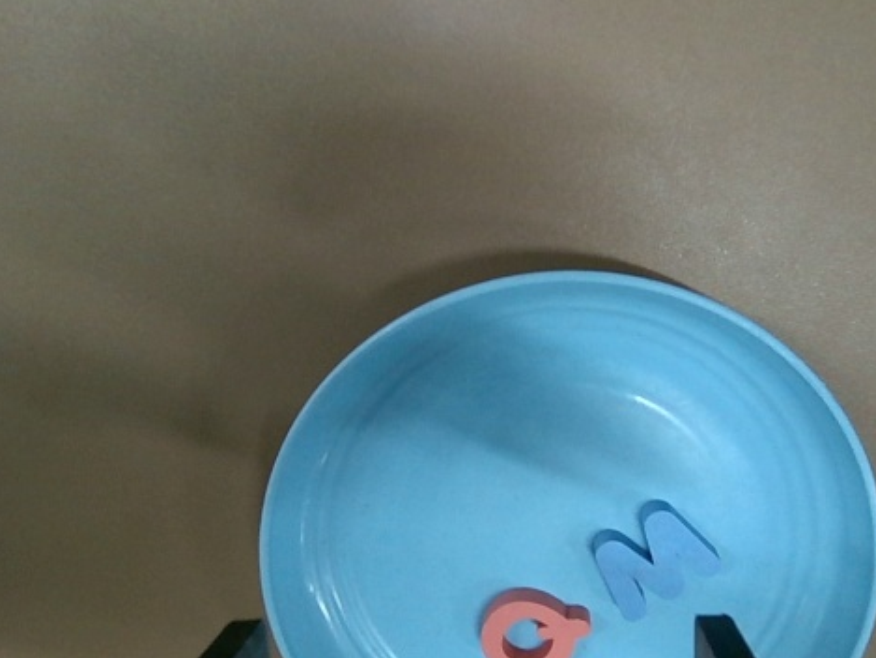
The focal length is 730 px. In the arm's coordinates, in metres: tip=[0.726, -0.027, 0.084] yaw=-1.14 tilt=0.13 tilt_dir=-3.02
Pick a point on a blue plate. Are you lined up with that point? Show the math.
Blue plate: at (503, 425)
Spot straight below the gripper: (505, 485)
Error right in the picture ≈ 0.000 m
Error up in the picture ≈ 0.021 m
Picture right, in the arm's axes = (cos(yaw), sin(yaw)) = (cos(-1.14), sin(-1.14)) = (0.418, -0.909)
Picture up, in the arm's axes = (-sin(yaw), cos(yaw)) = (0.909, 0.418)
Move = error right × picture right + error up × picture up = 0.000 × (0.418, -0.909) + 0.021 × (0.909, 0.418) = (0.019, 0.009) m
Goal = tip + move = (0.726, -0.027) + (0.019, 0.009) = (0.745, -0.018) m
Length of the move = √(0.019² + 0.009²) = 0.021 m
Lined up (within 0.02 m)? 0.021 ≥ 0.02, so no
